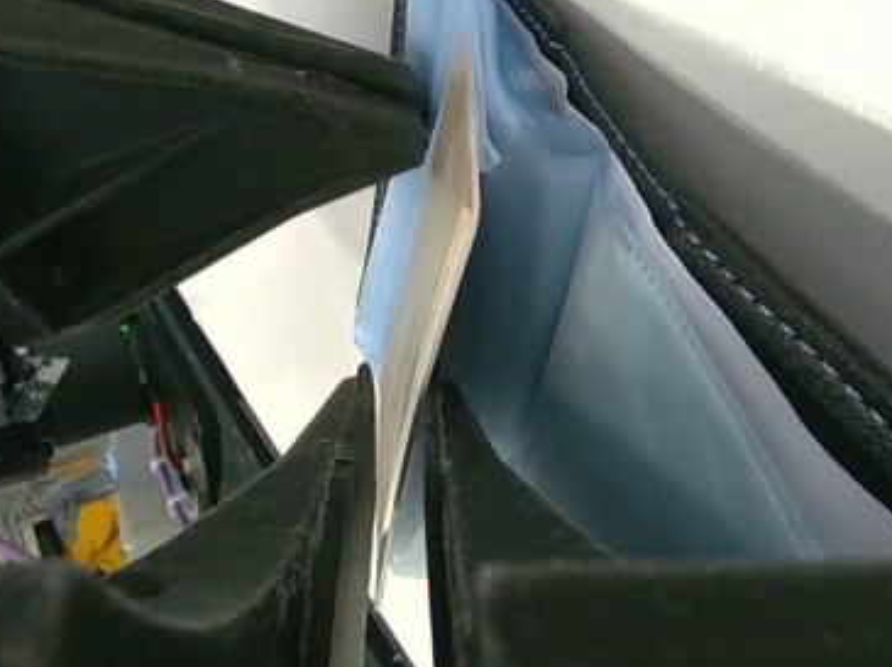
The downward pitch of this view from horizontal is 25°.
